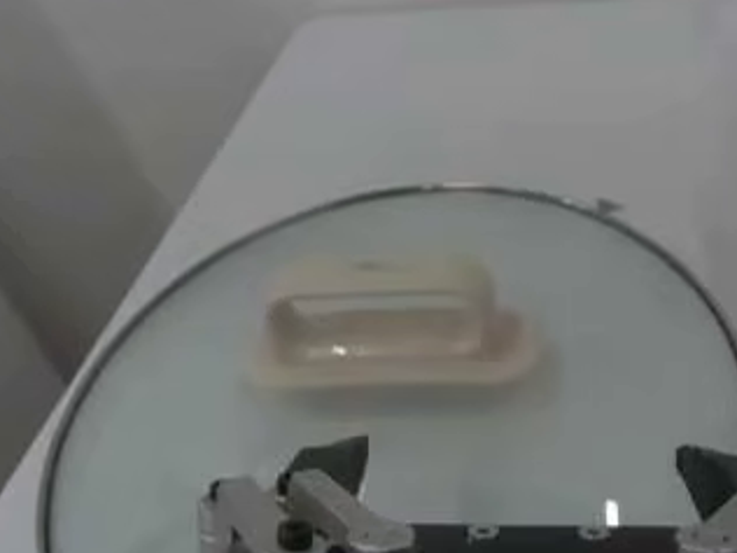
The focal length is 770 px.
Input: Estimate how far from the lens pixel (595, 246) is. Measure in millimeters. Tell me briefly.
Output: Roughly 364 mm.
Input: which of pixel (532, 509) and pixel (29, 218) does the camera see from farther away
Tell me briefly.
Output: Pixel (29, 218) is farther.
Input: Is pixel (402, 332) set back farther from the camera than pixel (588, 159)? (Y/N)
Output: N
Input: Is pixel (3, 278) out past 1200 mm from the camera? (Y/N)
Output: N
